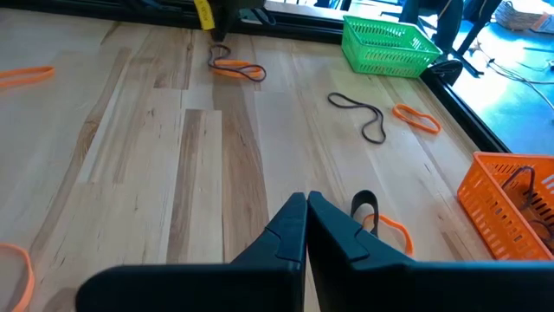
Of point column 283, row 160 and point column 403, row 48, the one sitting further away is point column 403, row 48.
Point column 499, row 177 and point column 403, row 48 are 10 inches apart.
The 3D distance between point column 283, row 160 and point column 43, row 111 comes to 11 inches.
